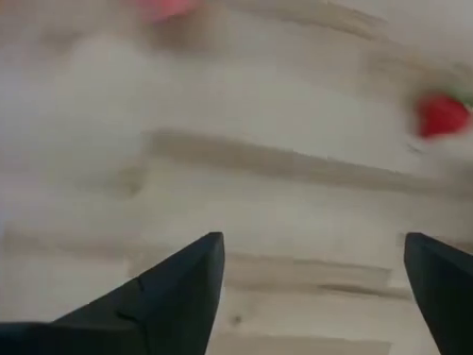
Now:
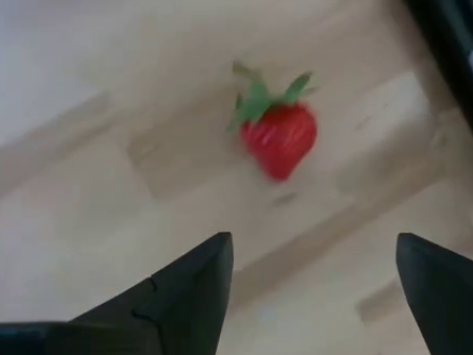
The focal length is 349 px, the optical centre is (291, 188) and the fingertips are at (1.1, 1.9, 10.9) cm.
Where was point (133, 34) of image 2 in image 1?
out of view
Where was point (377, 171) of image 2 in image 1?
[459, 176]
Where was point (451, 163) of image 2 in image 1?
out of view
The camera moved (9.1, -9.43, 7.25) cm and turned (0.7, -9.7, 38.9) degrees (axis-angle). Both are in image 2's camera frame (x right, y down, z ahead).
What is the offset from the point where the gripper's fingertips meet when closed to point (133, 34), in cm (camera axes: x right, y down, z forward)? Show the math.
Same point in image 1: out of view, so can't triangulate
Depth ≈ 15.6 cm
Right of the camera = (x - centre x) · depth / focal length = (133 - 291) · 15.6 / 349 = -7.1 cm
Down from the camera = (y - centre y) · depth / focal length = (34 - 188) · 15.6 / 349 = -6.9 cm
From the fingertips = (right, down, depth) - fingertips = (-7.1, -6.9, 15.6) - (1.1, 1.9, 10.9) = (-8.2, -8.8, 4.7) cm
Between the fingers? no
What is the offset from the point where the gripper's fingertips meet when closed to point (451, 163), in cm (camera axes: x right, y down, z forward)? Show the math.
Same point in image 1: out of view, so can't triangulate
Depth ≈ 17.3 cm
Right of the camera = (x - centre x) · depth / focal length = (451 - 291) · 17.3 / 349 = 7.9 cm
Down from the camera = (y - centre y) · depth / focal length = (163 - 188) · 17.3 / 349 = -1.2 cm
From the fingertips = (right, down, depth) - fingertips = (7.9, -1.2, 17.3) - (1.1, 1.9, 10.9) = (6.8, -3.1, 6.4) cm
Between the fingers? no
